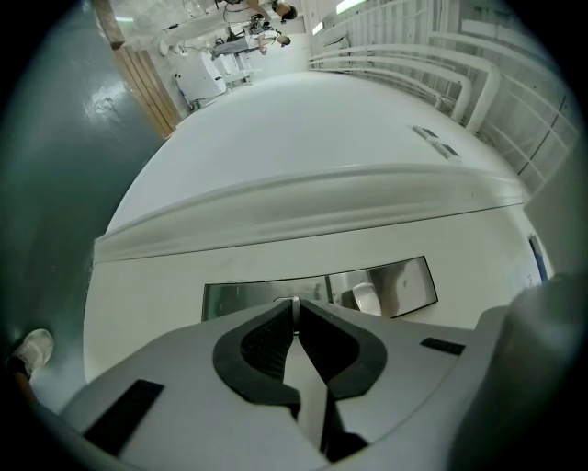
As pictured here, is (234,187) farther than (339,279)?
Yes

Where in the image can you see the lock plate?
(396, 281)

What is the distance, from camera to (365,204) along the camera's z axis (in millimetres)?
204

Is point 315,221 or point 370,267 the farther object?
point 315,221

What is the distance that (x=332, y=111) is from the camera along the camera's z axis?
17.35 inches

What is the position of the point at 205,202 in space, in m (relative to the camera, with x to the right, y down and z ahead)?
(-0.168, -0.058, 0.237)

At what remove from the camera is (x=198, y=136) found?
548 mm

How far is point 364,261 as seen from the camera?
170 mm

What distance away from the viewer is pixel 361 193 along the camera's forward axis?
0.21 m

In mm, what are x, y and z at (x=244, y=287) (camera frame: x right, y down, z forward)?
(-65, 73, 173)

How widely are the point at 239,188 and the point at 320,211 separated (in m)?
0.15

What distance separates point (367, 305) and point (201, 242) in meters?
0.26

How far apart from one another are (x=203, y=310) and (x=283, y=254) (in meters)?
0.14

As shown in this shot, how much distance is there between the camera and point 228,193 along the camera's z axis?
235mm

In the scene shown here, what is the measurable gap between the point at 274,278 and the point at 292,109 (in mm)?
688

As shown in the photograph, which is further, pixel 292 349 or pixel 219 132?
pixel 219 132

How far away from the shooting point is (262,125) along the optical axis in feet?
1.44

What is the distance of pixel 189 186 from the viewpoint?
30.8 centimetres

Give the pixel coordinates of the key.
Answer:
[294, 304]
